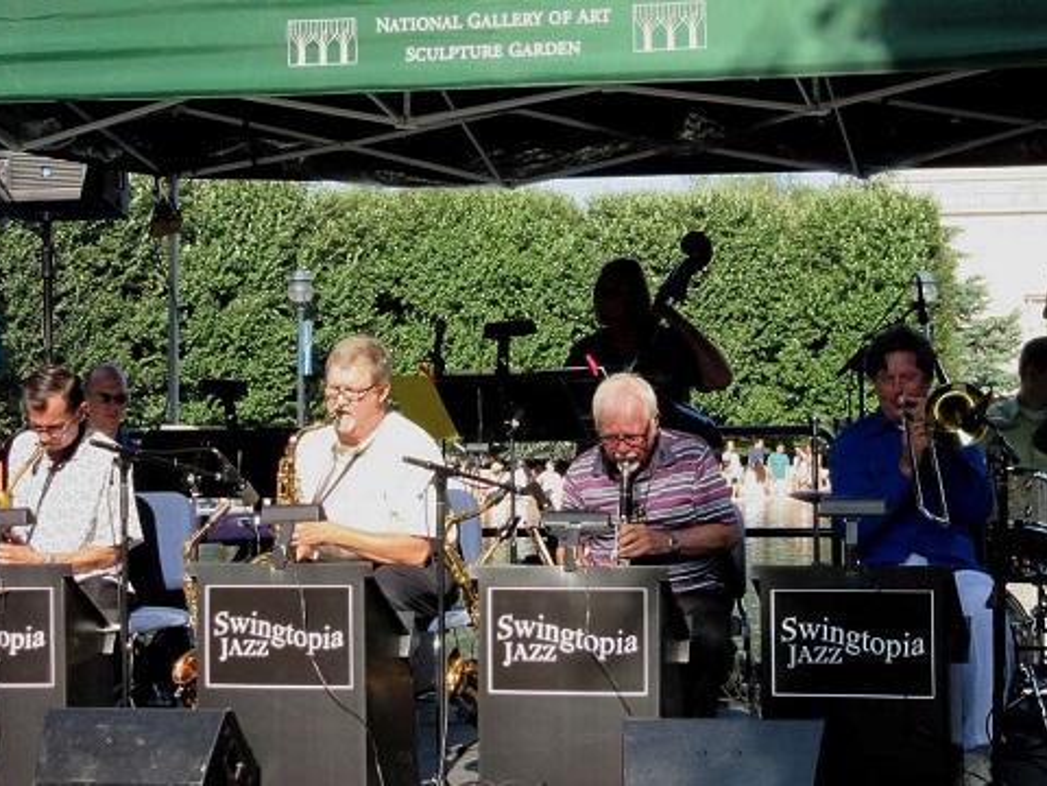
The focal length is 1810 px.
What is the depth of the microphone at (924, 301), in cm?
838.3
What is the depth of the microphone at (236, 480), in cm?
571.9
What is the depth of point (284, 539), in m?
5.348
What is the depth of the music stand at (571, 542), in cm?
536.7
